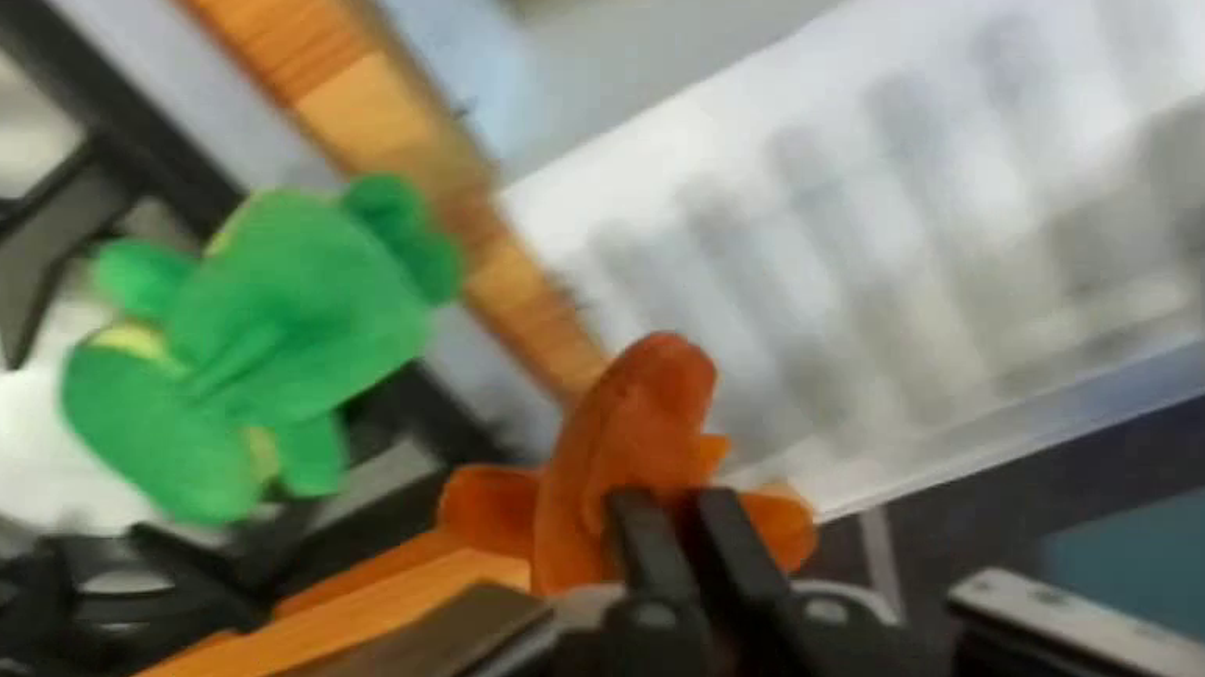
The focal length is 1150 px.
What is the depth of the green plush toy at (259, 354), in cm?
19.5
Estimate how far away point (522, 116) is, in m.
0.23
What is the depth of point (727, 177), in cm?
20.8
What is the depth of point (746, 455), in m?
0.26
